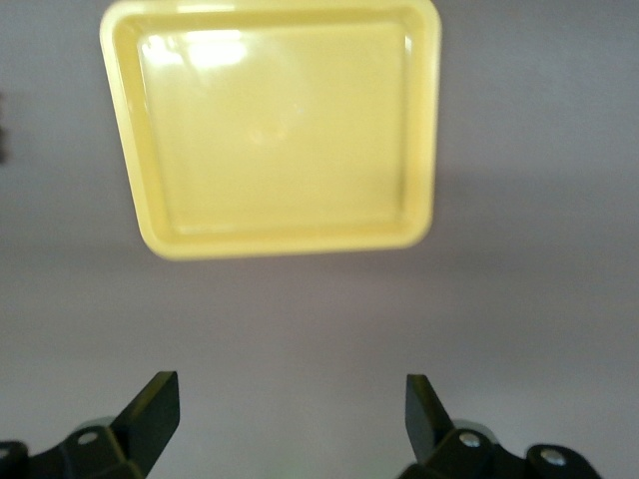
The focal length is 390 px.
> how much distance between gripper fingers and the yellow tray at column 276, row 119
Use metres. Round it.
0.33 m
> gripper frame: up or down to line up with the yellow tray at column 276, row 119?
up
